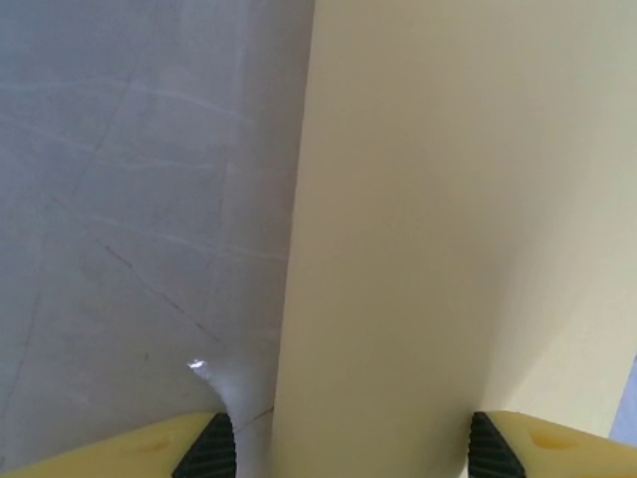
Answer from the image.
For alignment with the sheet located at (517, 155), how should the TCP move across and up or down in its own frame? right by 1.1 inches, then up by 1.6 inches
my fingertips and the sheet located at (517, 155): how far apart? ~2.1 inches
